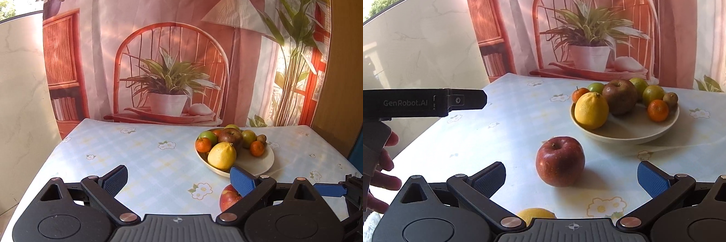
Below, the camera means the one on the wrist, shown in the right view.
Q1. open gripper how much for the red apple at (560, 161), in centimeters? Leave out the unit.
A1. 5.9

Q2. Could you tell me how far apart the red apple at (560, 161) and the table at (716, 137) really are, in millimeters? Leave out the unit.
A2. 260

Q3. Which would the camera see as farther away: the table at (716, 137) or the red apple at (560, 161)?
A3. table

